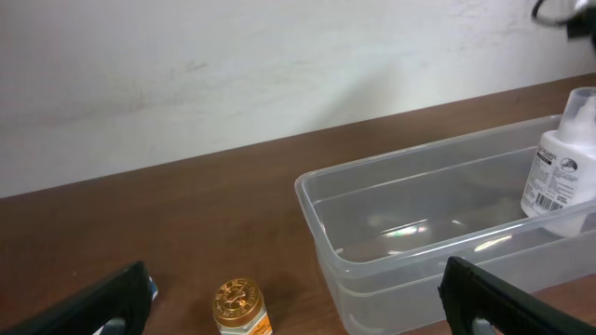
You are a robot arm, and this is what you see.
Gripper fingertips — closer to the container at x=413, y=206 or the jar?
jar
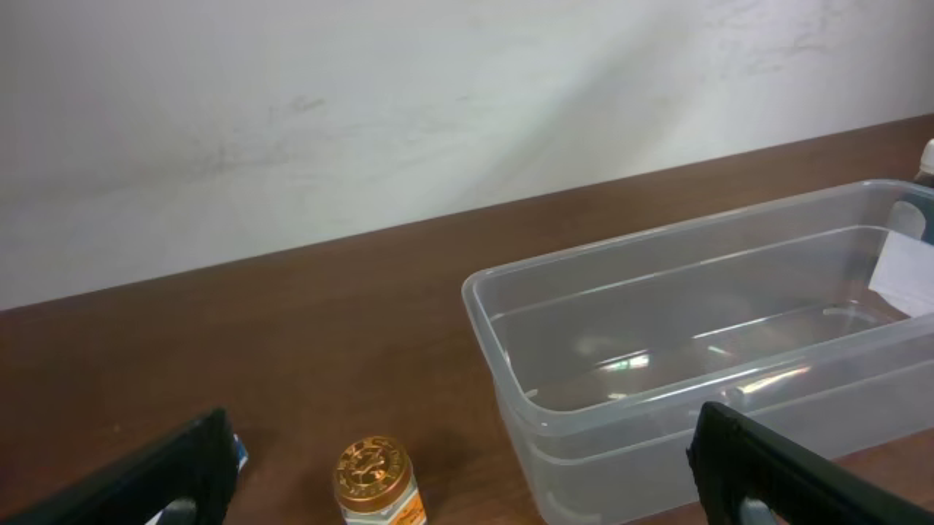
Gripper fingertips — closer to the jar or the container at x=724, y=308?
jar
